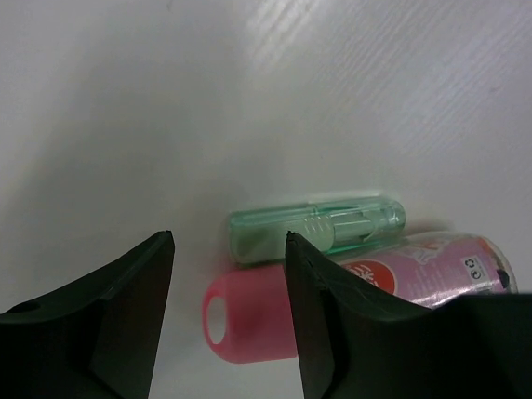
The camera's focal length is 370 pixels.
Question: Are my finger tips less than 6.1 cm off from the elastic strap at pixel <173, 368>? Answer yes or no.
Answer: I can't spot any elastic strap.

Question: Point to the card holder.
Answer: I can't spot any card holder.

Question: Please say if the pink-capped cylinder at pixel <425, 273> is on the left or right of the tool.
Answer: right

